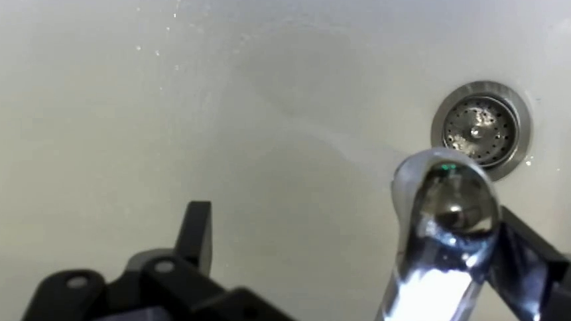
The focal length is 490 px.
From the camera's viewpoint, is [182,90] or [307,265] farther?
[307,265]

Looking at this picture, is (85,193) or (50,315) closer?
(50,315)

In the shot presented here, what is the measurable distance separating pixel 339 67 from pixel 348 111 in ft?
0.152

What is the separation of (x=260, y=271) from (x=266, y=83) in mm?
199

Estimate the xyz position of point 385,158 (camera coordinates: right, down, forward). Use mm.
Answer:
(106, -2, 529)

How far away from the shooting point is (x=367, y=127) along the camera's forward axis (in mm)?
523

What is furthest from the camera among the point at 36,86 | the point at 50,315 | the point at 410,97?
the point at 410,97

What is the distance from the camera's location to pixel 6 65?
0.465 metres

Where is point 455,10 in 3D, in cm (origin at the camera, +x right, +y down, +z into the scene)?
(17.4, -15.5, 51.9)

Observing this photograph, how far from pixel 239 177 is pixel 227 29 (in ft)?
0.499

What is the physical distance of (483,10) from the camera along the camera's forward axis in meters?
0.522

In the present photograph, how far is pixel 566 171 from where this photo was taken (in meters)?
0.548

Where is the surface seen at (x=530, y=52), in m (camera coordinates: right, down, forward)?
(0.256, -0.114, 0.534)

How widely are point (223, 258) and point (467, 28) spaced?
0.351 meters

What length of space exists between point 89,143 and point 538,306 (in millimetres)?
445

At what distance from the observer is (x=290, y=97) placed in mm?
509

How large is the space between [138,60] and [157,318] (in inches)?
16.31

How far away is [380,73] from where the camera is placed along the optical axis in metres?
0.519

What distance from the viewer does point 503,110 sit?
1.776ft

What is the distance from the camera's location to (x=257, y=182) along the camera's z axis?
51.2 cm

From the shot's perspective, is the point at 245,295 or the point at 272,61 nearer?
the point at 245,295

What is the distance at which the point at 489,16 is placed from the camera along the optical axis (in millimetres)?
524

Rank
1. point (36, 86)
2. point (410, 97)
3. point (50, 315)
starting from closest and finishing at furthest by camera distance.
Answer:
point (50, 315) → point (36, 86) → point (410, 97)
